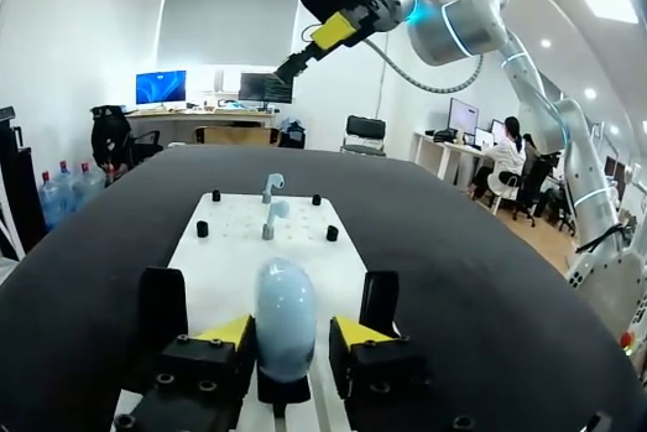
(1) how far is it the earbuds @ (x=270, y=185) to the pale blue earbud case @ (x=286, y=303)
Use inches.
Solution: Approximately 8.4 inches.
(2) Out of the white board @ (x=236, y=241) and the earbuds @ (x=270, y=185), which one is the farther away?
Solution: The earbuds.
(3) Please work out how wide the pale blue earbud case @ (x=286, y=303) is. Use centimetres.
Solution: Approximately 2.4 centimetres.
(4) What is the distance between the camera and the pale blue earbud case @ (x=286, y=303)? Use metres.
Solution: Approximately 0.094 metres.
